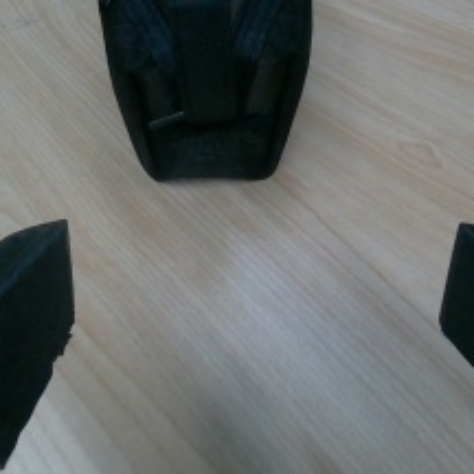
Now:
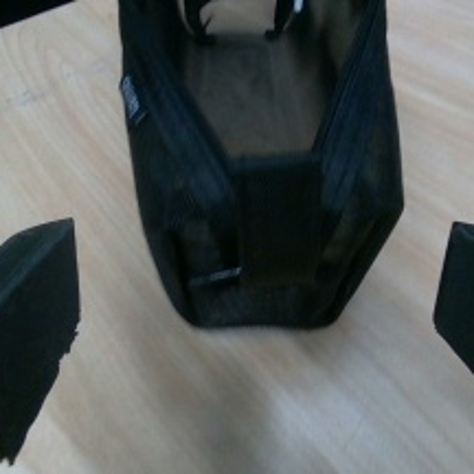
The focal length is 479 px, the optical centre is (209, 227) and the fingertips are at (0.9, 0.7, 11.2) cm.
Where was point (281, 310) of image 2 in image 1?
[227, 162]
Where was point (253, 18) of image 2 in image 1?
out of view
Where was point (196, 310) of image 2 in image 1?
[158, 159]
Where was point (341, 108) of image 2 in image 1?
out of view
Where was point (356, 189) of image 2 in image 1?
[268, 45]
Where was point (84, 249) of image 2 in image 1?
[70, 132]
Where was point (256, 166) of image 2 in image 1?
[184, 3]
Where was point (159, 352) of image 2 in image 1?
[130, 198]
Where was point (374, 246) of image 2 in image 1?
[292, 95]
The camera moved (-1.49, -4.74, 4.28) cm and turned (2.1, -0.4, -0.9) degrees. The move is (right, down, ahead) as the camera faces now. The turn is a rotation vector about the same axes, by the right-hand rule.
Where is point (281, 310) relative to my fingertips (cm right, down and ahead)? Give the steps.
Match in image 1: (227, 162)
Lens distortion: small
Corrected for the turn = (227, 162) rotated by (-2.1, 0.4, 0.9) degrees = (231, 180)
Disparity in y = 180 - 310 = -130 px
Pixels from centre = 180 - 227 = -47 px
Depth = (focal length · move down - pixels from centre · move ahead) / disparity = (479 · (-4.74) - (-47) · 4.28) / (-130) = (-2270.46 - (-201.16)) / (-130) = -2069.3 / (-130) = 15.9 cm
Right of the camera = (x - centre x) · depth / focal length = (281 - 209) · 15.9 / 479 = 2.4 cm
Down from the camera = (y - centre y) · depth / focal length = (310 - 227) · 15.9 / 479 = 2.8 cm
From the fingertips = (right, down, depth) - fingertips = (2.4, 2.8, 15.9) - (0.9, 0.7, 11.2) = (1.5, 2.1, 4.7) cm
Would closing now pinch that exact spot? no
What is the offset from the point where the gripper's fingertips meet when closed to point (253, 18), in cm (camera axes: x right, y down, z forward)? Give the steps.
Match in image 1: out of view, so can't triangulate
Depth by eye ≈ 27.4 cm
Right of the camera = (x - centre x) · depth / focal length = (253 - 209) · 27.4 / 479 = 2.5 cm
Down from the camera = (y - centre y) · depth / focal length = (18 - 227) · 27.4 / 479 = -12.0 cm
From the fingertips = (right, down, depth) - fingertips = (2.5, -12.0, 27.4) - (0.9, 0.7, 11.2) = (1.6, -12.7, 16.2) cm
Would closing now pinch that exact spot? no
